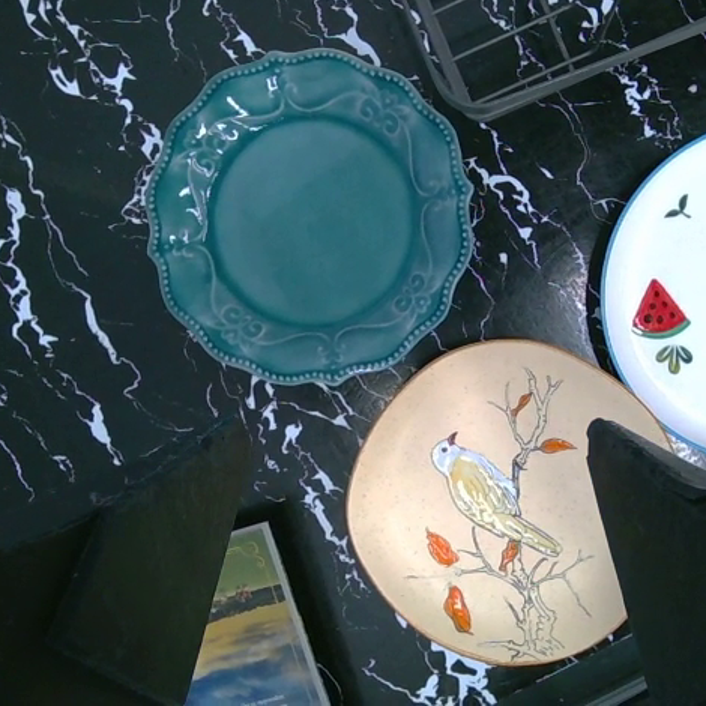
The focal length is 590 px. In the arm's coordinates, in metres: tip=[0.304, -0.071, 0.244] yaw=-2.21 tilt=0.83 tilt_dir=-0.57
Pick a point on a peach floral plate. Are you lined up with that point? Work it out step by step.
Peach floral plate: pixel (476, 529)
Going straight down, the gripper lands at: (449, 369)
Offset right in the picture ≈ 0.018 m
Offset up in the picture ≈ -0.105 m
Picture right, in the arm's axes = (cos(yaw), sin(yaw)) = (cos(-2.21), sin(-2.21)) = (-0.597, -0.803)
Picture up, in the arm's axes = (-sin(yaw), cos(yaw)) = (0.803, -0.597)
Move = offset right · picture right + offset up · picture up = 0.018 · (-0.597, -0.803) + (-0.105) · (0.803, -0.597) = (-0.095, 0.048) m
Goal = tip + move = (0.304, -0.071) + (-0.095, 0.048) = (0.209, -0.023) m
Distance to move = √((-0.095)² + 0.048²) = 0.106 m
Lined up (within 0.02 m)? 0.106 ≥ 0.02, so no
